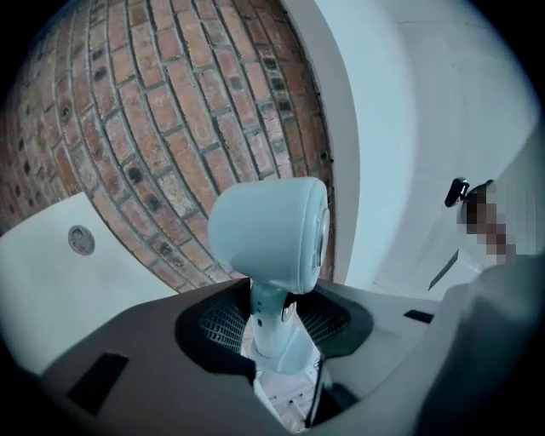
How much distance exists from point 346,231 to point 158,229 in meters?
0.642

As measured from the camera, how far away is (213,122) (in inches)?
9.03

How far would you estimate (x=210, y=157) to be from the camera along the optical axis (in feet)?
0.845

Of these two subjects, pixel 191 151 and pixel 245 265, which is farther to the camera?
pixel 191 151

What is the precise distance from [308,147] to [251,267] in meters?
0.413

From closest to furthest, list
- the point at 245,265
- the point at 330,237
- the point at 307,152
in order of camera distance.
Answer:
the point at 245,265 < the point at 307,152 < the point at 330,237

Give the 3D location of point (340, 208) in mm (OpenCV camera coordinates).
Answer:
(268, -35, 474)

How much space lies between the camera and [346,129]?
282 millimetres

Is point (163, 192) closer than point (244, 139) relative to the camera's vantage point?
Yes

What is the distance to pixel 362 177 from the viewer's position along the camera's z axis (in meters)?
0.334

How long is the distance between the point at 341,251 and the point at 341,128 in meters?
0.548

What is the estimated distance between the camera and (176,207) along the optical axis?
258 millimetres

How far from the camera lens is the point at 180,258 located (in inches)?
11.93

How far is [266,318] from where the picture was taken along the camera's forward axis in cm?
7.9

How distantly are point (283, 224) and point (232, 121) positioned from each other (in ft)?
1.011

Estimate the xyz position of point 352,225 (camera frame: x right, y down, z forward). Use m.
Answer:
(0.311, 0.032, 0.456)

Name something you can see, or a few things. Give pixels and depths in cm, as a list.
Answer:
- fan [268,234]: 5.9 cm

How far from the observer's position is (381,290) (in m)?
2.149
